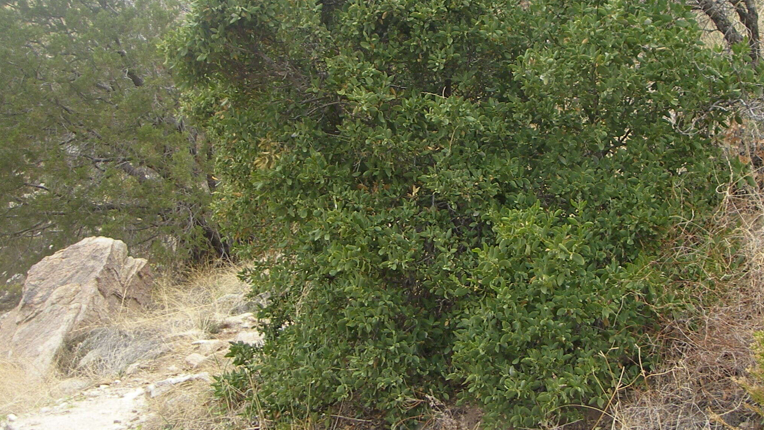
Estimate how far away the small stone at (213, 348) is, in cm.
752.3
